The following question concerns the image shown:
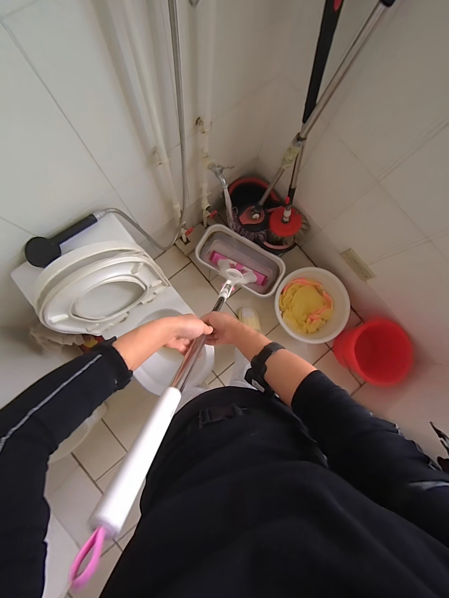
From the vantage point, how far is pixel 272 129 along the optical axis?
37.91 inches

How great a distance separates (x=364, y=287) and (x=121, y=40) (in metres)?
1.17

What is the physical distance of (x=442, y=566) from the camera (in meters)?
0.15

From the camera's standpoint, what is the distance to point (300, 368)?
0.37m

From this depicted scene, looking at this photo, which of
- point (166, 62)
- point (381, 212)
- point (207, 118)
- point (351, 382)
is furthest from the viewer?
point (351, 382)

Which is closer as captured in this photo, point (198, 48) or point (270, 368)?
point (270, 368)

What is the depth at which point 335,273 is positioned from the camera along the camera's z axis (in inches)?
47.76

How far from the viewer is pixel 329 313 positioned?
1256 millimetres

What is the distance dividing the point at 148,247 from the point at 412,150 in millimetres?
1080

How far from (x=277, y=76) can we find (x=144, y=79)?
53.9 centimetres

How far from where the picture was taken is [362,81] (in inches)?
24.76

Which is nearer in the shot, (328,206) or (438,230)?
(438,230)

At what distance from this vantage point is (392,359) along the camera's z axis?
3.665 feet

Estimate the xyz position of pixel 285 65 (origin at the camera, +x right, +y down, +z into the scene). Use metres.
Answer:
(0.187, -0.720, 0.743)

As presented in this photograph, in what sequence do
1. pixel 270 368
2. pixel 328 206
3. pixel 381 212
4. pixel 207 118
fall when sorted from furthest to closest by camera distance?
pixel 328 206 > pixel 381 212 > pixel 207 118 > pixel 270 368

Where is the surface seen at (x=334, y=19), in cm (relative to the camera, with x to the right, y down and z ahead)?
(22.9, -58.1, 50.1)

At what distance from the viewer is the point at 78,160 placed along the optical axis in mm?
595

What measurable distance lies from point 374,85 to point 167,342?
2.664ft

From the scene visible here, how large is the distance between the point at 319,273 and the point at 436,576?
1193 mm

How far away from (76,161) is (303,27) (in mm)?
696

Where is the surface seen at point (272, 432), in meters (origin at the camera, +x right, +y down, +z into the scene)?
(0.066, 0.184, 0.333)

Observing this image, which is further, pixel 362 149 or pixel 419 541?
pixel 362 149

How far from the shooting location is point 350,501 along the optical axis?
0.647 ft
